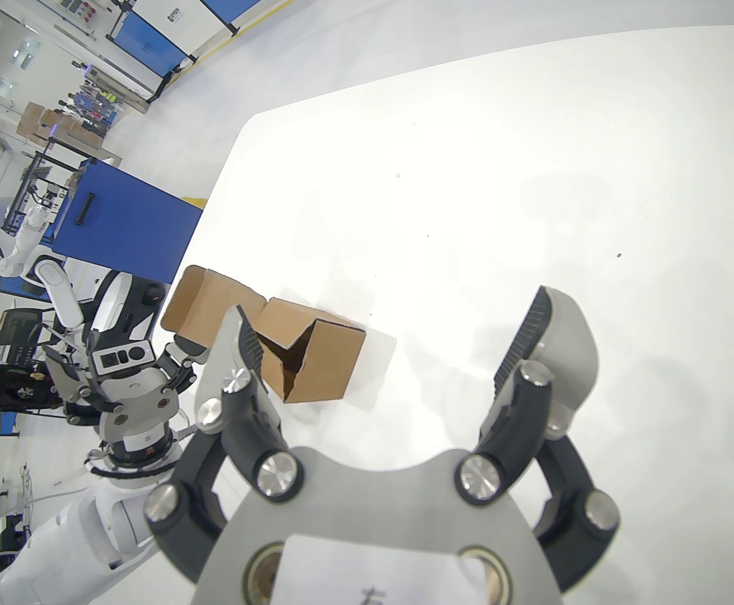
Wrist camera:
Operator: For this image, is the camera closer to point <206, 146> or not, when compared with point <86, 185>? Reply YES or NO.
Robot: NO
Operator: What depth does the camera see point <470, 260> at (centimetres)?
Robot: 28.2 centimetres
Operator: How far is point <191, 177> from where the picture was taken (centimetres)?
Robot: 252.3 centimetres
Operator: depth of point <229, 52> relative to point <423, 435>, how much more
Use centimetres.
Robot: 288.0 centimetres
